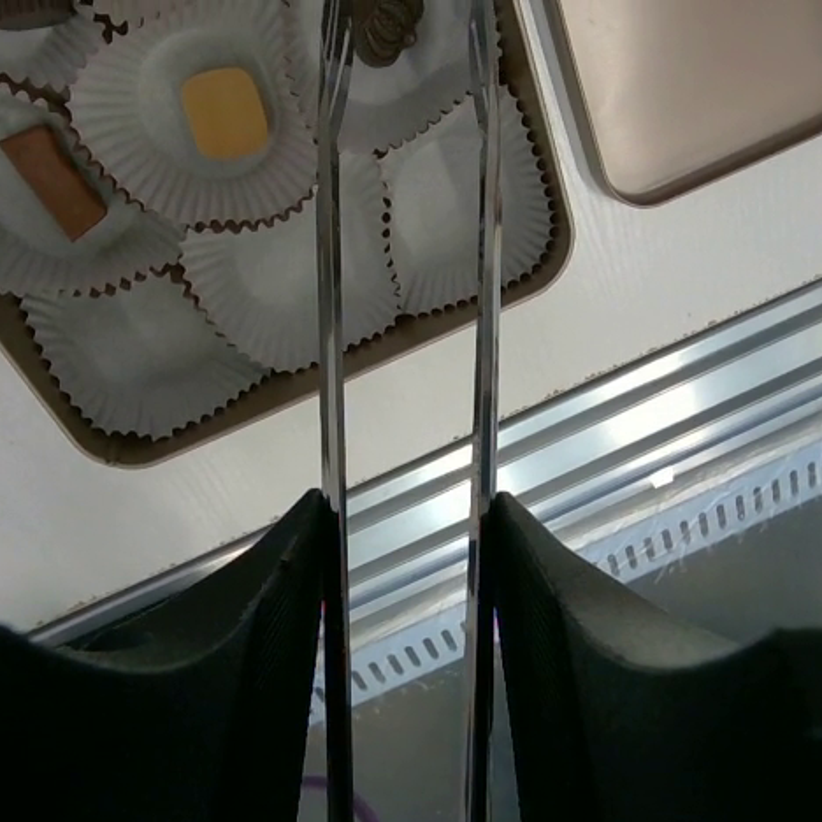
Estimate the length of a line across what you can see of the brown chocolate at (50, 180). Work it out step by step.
True size: about 1.5 cm
Endpoints: (35, 192), (73, 164)
Size in the image = sqrt((73 - 35)^2 + (192 - 164)^2) = 47 px
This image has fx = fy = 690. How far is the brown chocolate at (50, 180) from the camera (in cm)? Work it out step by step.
Distance from the camera = focal length * true size / size in the image = 690 * 1.5 / 47 = 22.0 cm
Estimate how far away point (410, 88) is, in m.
0.247
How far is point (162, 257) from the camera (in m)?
0.235
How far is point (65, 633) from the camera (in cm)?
32.9
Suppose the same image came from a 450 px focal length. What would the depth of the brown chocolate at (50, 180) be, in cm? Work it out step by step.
Distance from the camera = focal length * true size / size in the image = 450 * 1.5 / 47 = 14.4 cm
